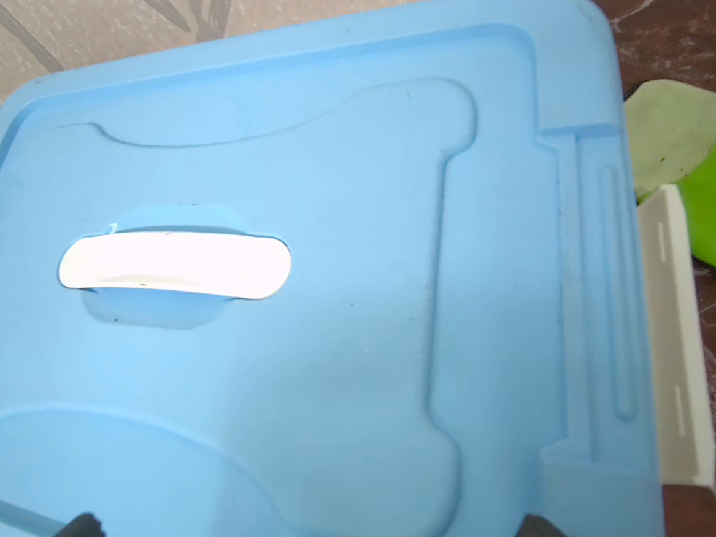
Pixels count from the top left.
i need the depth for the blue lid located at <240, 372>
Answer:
~14.0 centimeters
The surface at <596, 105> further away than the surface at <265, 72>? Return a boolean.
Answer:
false
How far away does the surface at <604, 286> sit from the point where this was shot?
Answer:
~13.0 centimeters
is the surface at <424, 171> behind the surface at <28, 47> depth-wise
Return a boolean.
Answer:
false
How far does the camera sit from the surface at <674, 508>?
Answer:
~25.1 centimeters
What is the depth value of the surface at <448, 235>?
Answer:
~14.6 centimeters
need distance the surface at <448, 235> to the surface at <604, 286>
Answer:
~4.6 centimeters
